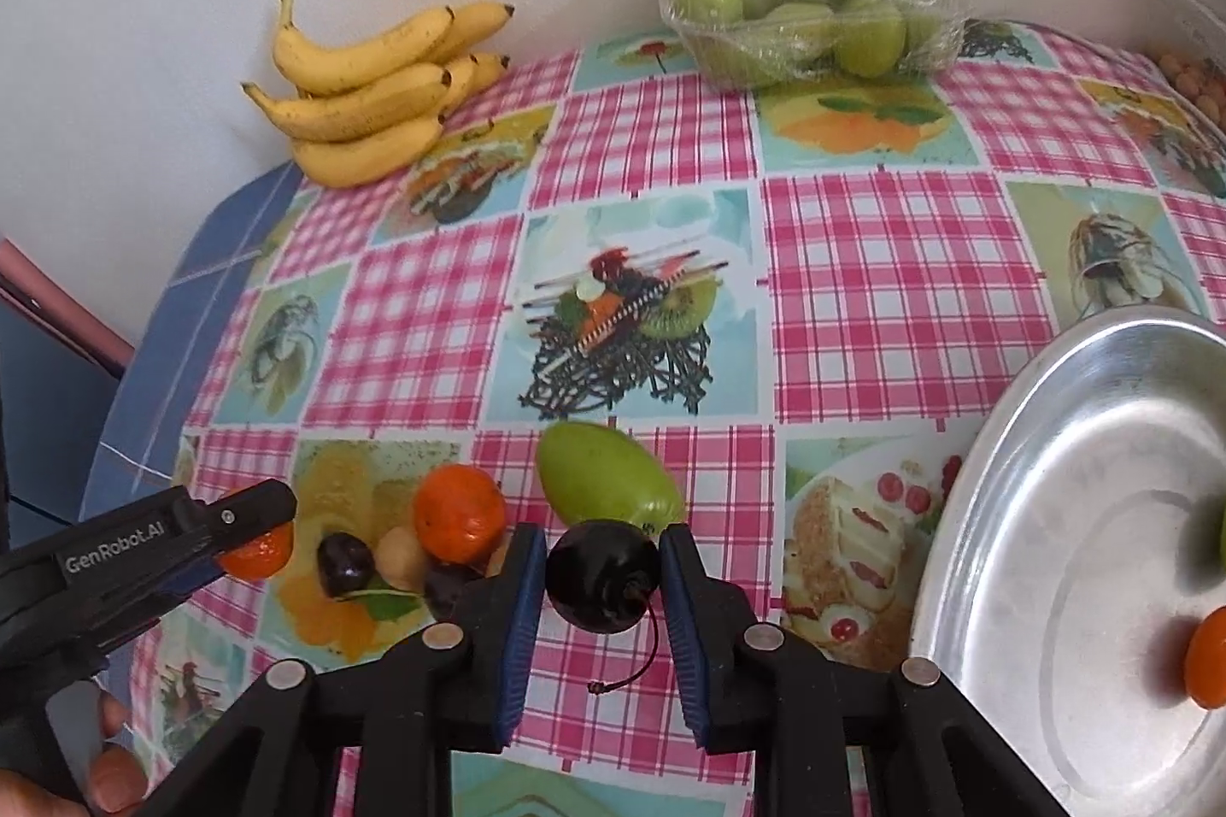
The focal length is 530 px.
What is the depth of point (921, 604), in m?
0.109
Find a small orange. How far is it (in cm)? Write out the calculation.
Pixel: (460, 508)
Opposite edges: (459, 464), (459, 563)
Size in the image = 563 - 464 = 99 px
Real size ~ 3.6 cm
Distance from the camera = focal length * real size / size in the image = 530 * 3.6 / 99 = 19.3 cm
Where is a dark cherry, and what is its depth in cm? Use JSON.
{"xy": [602, 573], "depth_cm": 11.4}
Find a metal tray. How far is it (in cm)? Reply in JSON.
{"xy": [1029, 531], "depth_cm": 12.7}
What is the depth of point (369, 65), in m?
0.306
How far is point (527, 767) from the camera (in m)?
0.152
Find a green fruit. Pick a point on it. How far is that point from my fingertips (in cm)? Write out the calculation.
Where the fingertips would meet: at (600, 543), depth ~ 12.9 cm
Green fruit: at (593, 469), depth ~ 16.1 cm
Forward = object depth - fingertip depth = 16.1 - 12.9 = 3.2 cm
Right of the fingertips ~ -0.2 cm
Down from the fingertips ~ -1.5 cm
Total distance = sqrt(forward**2 + right**2 + down**2) = sqrt(3.2**2 + (-0.2)**2 + (-1.5)**2) = 3.5 cm
